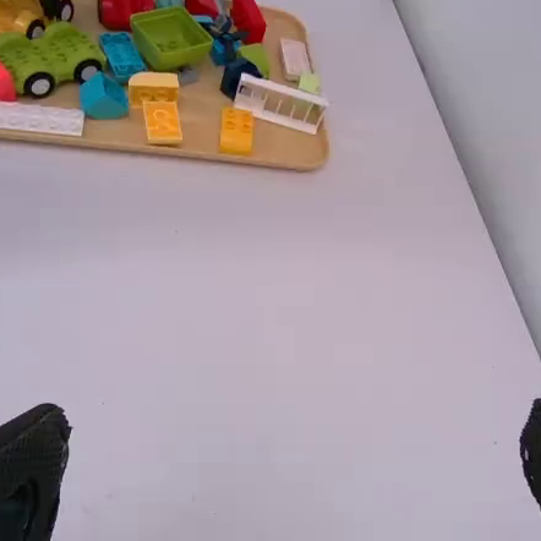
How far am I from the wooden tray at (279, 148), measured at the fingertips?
17.4 in
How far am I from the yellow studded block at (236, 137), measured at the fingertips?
16.3 in
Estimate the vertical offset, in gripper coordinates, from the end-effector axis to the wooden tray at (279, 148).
down by 2.0 in
